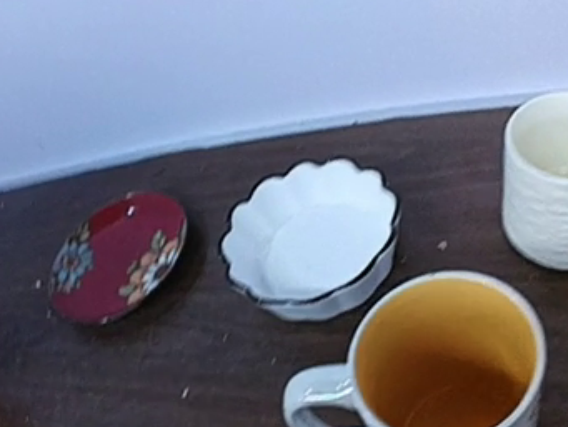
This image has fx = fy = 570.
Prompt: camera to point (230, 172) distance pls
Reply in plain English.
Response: Seen from the camera, point (230, 172) lies at a depth of 569 millimeters.

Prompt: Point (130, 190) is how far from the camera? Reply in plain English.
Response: The picture puts point (130, 190) at a depth of 613 millimeters.

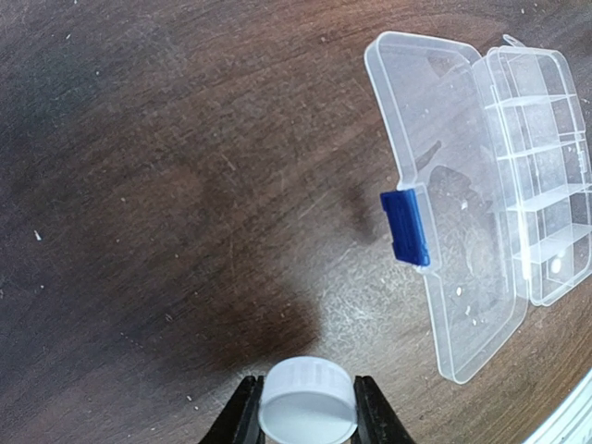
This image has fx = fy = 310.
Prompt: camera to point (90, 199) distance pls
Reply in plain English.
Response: Seen from the camera, point (90, 199) lies at a depth of 100 millimeters.

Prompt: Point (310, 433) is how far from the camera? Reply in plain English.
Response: The picture puts point (310, 433) at a depth of 77 millimeters.

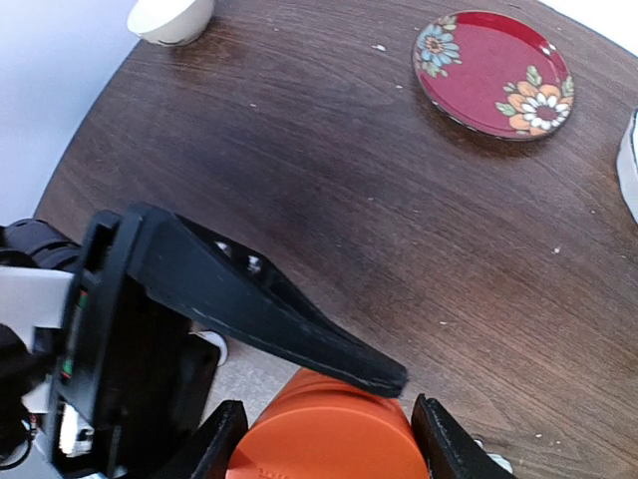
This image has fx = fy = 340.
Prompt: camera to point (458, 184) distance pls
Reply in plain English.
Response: Seen from the camera, point (458, 184) lies at a depth of 259 millimeters.

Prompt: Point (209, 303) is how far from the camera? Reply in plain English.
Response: The picture puts point (209, 303) at a depth of 79 millimeters.

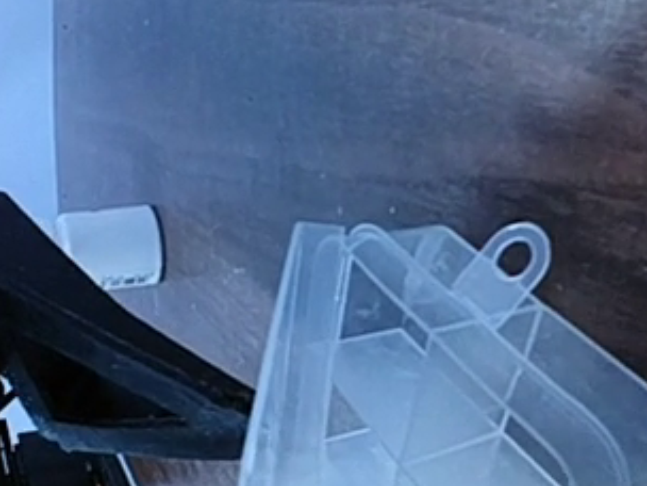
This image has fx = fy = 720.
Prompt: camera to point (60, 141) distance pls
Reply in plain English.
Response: Seen from the camera, point (60, 141) lies at a depth of 572 millimeters.

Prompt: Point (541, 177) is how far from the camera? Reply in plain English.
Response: The picture puts point (541, 177) at a depth of 97 millimeters.

